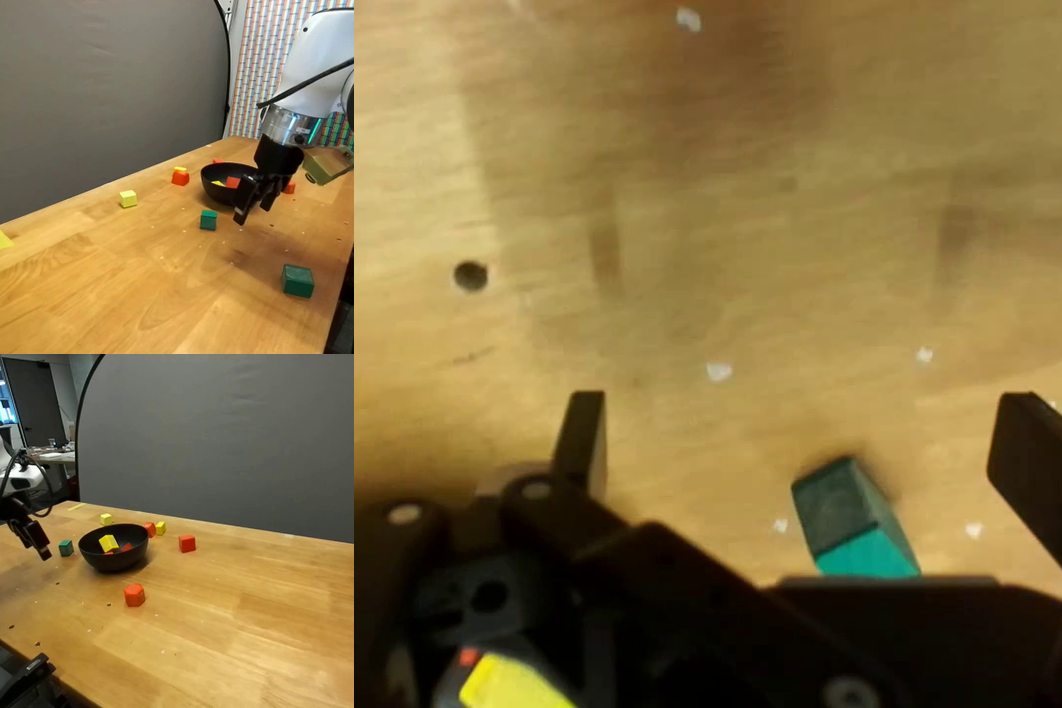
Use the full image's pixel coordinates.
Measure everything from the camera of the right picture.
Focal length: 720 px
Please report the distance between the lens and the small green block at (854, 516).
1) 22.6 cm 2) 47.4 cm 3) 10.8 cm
1
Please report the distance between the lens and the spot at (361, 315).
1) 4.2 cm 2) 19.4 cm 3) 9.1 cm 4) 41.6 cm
2
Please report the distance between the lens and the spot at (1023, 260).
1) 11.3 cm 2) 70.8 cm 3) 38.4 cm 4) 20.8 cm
4
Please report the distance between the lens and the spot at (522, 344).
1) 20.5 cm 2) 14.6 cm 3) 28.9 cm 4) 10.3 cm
1
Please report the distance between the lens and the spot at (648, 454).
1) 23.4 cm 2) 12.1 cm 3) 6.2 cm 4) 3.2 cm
1
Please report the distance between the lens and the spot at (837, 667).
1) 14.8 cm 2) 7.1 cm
2
